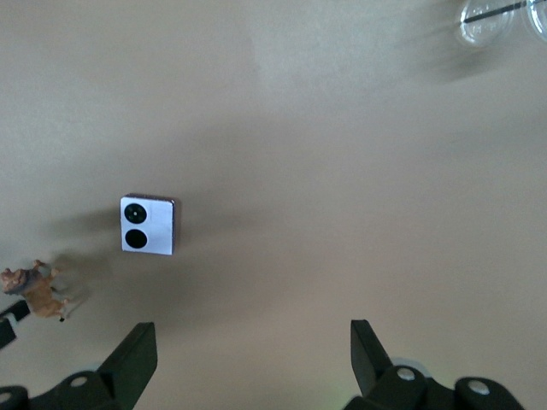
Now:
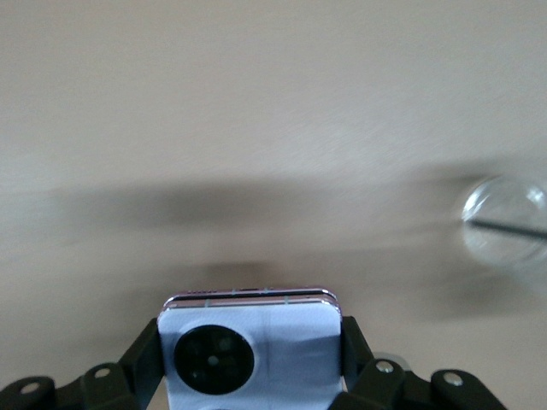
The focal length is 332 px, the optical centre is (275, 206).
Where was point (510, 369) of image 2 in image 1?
[487, 101]
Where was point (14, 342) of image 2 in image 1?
[237, 130]
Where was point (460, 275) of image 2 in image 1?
[460, 53]
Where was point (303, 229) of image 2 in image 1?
[377, 42]
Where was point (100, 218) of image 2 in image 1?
[271, 55]
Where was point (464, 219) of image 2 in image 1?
[462, 20]
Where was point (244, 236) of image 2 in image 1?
[347, 51]
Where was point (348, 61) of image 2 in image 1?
out of view
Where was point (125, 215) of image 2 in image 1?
[284, 51]
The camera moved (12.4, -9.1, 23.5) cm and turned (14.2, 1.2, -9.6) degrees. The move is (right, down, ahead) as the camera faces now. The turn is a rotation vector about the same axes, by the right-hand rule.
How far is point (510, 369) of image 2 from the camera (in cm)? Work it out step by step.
Match in image 1: (487, 101)
Lens distortion: small
Corrected for the turn = (487, 101) rotated by (-14.2, -1.2, 9.6) degrees = (478, 221)
Disparity in y = 221 - 369 = -148 px
Pixels from centre = 221 - 206 = 15 px
Depth = (focal length × move down - pixels from centre × move ahead) / disparity = (332 × (-9.1) - 15 × 23.5) / (-148) = (-3021.2 - 352.5) / (-148) = -3373.7 / (-148) = 22.8 cm
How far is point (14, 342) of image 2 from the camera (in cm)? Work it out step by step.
Match in image 1: (237, 130)
Lens distortion: small
Corrected for the turn = (237, 130) rotated by (-14.2, -1.2, 9.6) degrees = (237, 207)
Disparity in x = 237 - 14 = 223 px
Pixels from centre = 237 - 275 = -38 px
Depth = (focal length × move right - pixels from centre × move ahead) / disparity = (332 × 12.4 - (-38) × 23.5) / 223 = (4116.8 - (-893)) / 223 = 5009.8 / 223 = 22.5 cm
